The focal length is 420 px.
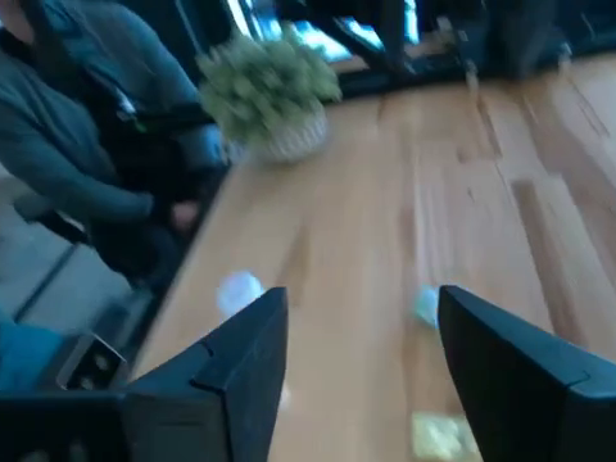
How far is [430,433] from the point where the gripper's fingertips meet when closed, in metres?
0.17

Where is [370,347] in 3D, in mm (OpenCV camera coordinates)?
(45, 83, 295)

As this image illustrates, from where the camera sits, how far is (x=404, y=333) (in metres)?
0.29

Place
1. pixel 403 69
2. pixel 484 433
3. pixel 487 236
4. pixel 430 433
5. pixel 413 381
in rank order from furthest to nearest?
pixel 403 69, pixel 487 236, pixel 413 381, pixel 430 433, pixel 484 433

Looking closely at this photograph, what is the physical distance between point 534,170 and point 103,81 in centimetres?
61.8

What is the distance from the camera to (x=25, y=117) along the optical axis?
2.514 ft

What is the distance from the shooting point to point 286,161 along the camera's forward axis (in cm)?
49.3

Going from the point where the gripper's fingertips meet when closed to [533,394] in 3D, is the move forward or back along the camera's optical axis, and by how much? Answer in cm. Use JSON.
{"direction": "back", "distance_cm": 4.5}

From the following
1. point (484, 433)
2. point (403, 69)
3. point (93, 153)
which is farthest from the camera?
point (93, 153)

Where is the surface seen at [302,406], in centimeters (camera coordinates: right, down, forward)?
(-0.4, 11.8, 27.9)

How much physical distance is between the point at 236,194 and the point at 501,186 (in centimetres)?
28.6

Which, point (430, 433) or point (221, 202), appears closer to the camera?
point (430, 433)

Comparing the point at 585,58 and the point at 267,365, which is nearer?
the point at 267,365

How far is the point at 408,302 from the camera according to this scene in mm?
313

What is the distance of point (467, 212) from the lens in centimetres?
36.2

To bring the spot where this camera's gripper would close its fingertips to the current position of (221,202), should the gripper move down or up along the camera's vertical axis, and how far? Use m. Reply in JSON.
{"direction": "up", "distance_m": 0.052}

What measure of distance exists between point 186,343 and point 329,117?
1.169 ft

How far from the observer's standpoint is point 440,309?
10.2cm

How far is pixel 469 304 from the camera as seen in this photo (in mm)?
90

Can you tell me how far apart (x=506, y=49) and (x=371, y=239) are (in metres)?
0.32

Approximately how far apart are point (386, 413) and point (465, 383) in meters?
0.19

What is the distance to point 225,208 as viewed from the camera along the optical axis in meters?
0.48

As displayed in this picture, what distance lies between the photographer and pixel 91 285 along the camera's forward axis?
1868 millimetres

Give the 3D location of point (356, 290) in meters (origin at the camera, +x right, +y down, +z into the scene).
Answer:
(0.039, 0.048, 0.336)

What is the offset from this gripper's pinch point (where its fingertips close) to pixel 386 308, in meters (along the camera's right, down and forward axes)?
(0.044, 0.041, 0.206)

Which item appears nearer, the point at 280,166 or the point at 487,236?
the point at 487,236

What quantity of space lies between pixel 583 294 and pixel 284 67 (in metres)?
0.33
